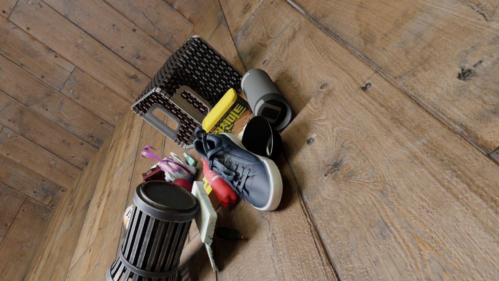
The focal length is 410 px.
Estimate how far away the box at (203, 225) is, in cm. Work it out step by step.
Edges: (201, 181), (213, 270)
Actual span across the line of sight ≈ 19.9 cm
Span in the image = √((213 − 201)² + (270 − 181)²) = 90 px
Depth = focal length × actual span ÷ span in the image = 410 × 19.9 ÷ 90 = 90.7 cm
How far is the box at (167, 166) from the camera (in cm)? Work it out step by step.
Edges: (146, 150), (191, 181)
Actual span across the line of sight ≈ 18.1 cm
Span in the image = √((191 − 146)² + (181 − 150)²) = 55 px
Depth = focal length × actual span ÷ span in the image = 410 × 18.1 ÷ 55 = 134.9 cm
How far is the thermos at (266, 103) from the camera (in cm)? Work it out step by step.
Edges: (245, 72), (285, 128)
Actual span across the line of sight ≈ 17.2 cm
Span in the image = √((285 − 245)² + (128 − 72)²) = 69 px
Depth = focal length × actual span ÷ span in the image = 410 × 17.2 ÷ 69 = 102.2 cm
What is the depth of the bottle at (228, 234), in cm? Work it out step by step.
Edges: (214, 232), (246, 238)
Actual span across the line of sight ≈ 6.8 cm
Span in the image = √((246 − 214)² + (238 − 232)²) = 33 px
Depth = focal length × actual span ÷ span in the image = 410 × 6.8 ÷ 33 = 84.5 cm
